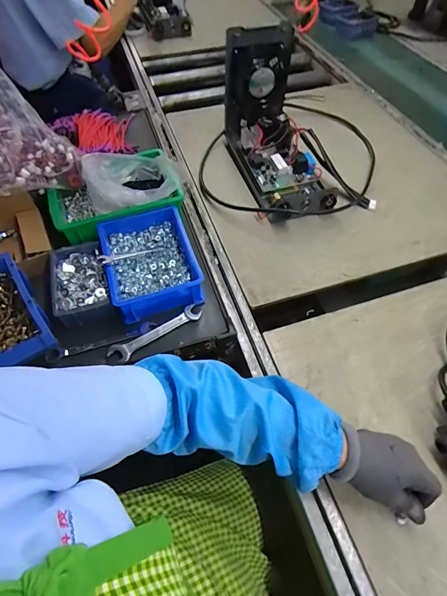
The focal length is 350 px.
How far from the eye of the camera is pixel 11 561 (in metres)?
0.180

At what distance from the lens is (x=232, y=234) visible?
73.4cm

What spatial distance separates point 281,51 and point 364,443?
80.8 cm

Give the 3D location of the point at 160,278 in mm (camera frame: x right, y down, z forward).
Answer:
(-111, -34, 610)

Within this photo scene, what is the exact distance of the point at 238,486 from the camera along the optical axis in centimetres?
57.4

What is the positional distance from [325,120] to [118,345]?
786mm

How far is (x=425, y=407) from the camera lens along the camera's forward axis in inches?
19.54

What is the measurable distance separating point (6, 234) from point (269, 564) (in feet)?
2.496

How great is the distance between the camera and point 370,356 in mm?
550

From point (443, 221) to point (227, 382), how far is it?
626 millimetres

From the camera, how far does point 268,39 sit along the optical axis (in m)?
0.730

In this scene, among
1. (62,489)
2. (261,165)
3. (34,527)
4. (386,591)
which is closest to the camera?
(34,527)

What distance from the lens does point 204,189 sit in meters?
0.798

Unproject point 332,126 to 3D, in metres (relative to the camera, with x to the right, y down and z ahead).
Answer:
(0.285, -0.450, 0.906)

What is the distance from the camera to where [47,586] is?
0.178 m

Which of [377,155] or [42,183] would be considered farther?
[377,155]

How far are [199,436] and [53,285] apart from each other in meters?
0.387

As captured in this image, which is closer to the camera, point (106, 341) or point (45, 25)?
point (106, 341)

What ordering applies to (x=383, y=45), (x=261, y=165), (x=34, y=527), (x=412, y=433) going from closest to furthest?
(x=34, y=527) < (x=412, y=433) < (x=261, y=165) < (x=383, y=45)

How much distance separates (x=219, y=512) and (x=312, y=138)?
30.23 inches

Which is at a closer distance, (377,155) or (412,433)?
(412,433)

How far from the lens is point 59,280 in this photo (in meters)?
0.603

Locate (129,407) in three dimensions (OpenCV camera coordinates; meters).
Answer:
(-0.087, 0.102, 0.321)
